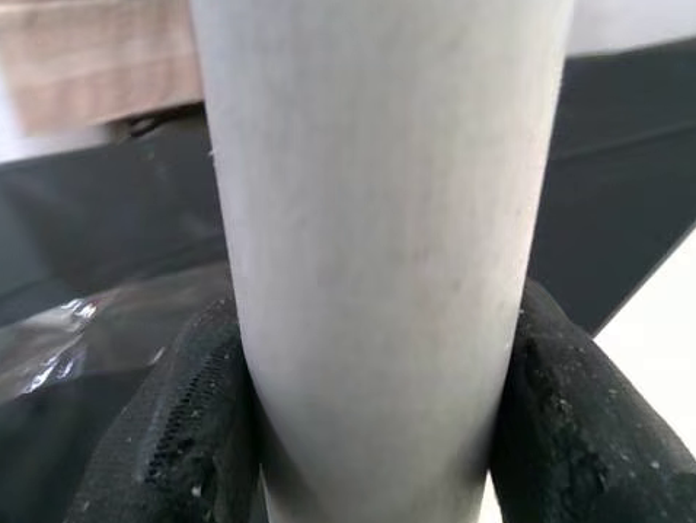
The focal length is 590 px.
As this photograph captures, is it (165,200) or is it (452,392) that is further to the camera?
(165,200)

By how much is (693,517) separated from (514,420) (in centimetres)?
2.0

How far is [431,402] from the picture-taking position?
0.063 m

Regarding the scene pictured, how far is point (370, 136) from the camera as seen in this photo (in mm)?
50

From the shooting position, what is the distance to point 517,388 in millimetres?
71

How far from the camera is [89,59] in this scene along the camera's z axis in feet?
3.224

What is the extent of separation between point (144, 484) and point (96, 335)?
24.8 centimetres

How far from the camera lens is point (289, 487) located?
76 mm

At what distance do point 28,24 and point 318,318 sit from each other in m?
1.047

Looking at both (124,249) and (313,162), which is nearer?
(313,162)

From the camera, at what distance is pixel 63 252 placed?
1.133 feet

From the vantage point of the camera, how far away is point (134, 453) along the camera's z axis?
6.1 cm

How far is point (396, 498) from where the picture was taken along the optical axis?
7.1 centimetres

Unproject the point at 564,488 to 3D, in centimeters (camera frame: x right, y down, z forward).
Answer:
(2.2, 2.3, 6.3)

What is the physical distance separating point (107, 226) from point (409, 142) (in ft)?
1.163

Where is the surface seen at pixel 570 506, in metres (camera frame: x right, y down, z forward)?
(0.023, 0.025, 0.062)

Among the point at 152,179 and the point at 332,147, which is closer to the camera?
the point at 332,147

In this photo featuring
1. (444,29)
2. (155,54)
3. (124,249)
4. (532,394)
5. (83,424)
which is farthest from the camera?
(155,54)

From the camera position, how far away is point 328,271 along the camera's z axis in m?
0.056

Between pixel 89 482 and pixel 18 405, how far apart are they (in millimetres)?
223

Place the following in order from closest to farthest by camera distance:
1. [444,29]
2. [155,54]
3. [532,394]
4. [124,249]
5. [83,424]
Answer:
1. [444,29]
2. [532,394]
3. [83,424]
4. [124,249]
5. [155,54]

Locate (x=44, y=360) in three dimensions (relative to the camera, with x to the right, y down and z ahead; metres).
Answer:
(-0.141, 0.046, 0.269)
